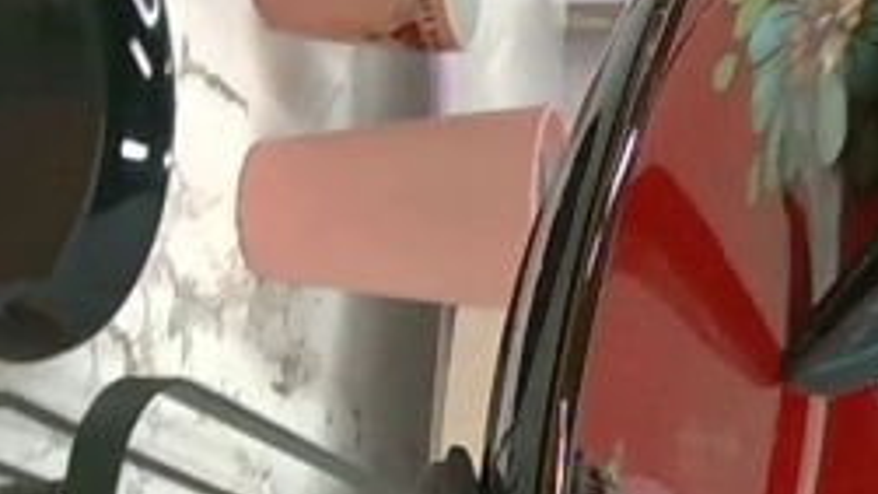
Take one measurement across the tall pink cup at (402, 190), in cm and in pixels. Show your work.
Actual size ≈ 6.9 cm
Endpoints: (402, 124), (402, 296)
Apparent size = 296 - 124 = 172 px
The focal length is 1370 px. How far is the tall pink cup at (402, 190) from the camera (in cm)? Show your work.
Depth = focal length * actual size / apparent size = 1370 * 6.9 / 172 = 55.0 cm
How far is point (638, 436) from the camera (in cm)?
17.4
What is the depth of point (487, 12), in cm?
70.1
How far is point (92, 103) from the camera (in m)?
0.42
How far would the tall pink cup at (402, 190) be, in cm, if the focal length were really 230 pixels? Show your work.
Depth = focal length * actual size / apparent size = 230 * 6.9 / 172 = 9.2 cm
